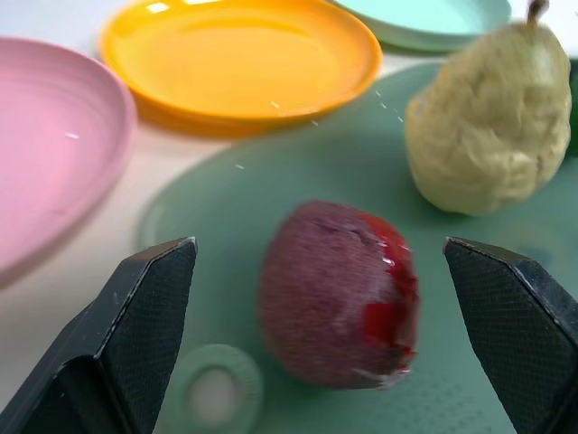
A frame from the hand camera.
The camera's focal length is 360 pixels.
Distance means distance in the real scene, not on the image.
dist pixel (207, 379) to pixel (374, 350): 6 cm
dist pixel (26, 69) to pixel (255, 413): 25 cm
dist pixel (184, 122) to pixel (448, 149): 15 cm
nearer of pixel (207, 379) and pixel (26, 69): pixel (207, 379)
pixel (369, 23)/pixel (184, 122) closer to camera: pixel (184, 122)
